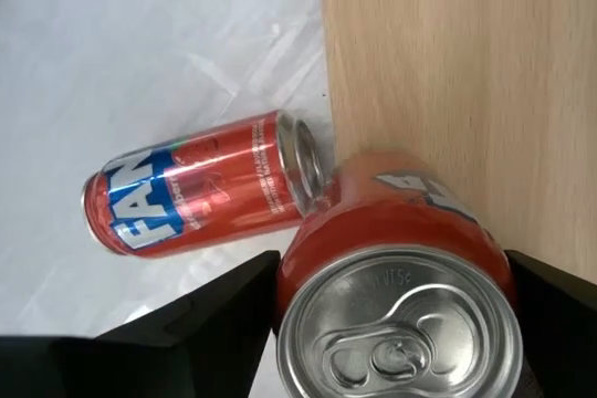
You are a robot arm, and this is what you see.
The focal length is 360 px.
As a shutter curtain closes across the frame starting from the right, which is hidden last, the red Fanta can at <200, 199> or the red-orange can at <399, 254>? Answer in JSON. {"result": "the red Fanta can"}
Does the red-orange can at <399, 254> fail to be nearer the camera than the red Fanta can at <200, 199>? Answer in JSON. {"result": "no"}
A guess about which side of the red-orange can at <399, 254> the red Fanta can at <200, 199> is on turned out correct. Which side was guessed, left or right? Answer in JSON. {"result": "left"}
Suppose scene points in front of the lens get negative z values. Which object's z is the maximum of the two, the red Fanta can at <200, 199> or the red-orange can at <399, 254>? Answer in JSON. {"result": "the red-orange can"}
